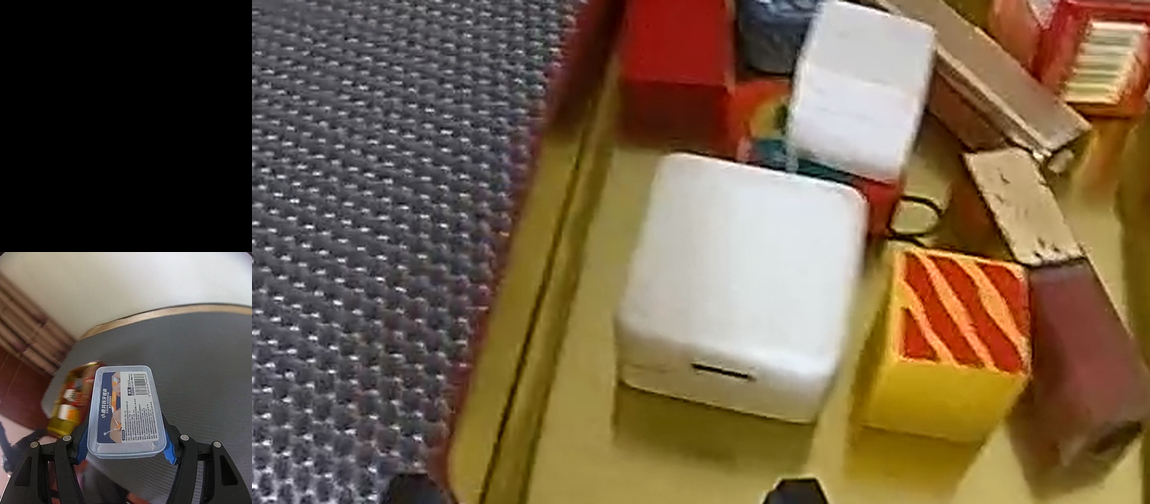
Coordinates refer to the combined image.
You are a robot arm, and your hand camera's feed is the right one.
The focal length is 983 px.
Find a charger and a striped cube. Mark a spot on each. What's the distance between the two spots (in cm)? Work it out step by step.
Charger: at (740, 289), depth ≈ 20.3 cm
Striped cube: at (942, 341), depth ≈ 19.3 cm
Gap across the image ≈ 4.3 cm
Depth gap = 20.3 - 19.3 = 1.0 cm
Straight-line distance = √(gap across the image² + depth gap²) = √(4.3² + 1.0²) = 4.4 cm
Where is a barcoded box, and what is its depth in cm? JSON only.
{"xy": [1092, 17], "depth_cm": 24.2}
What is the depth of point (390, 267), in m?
0.235
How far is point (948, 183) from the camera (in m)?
0.250
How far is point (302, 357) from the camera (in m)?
0.219
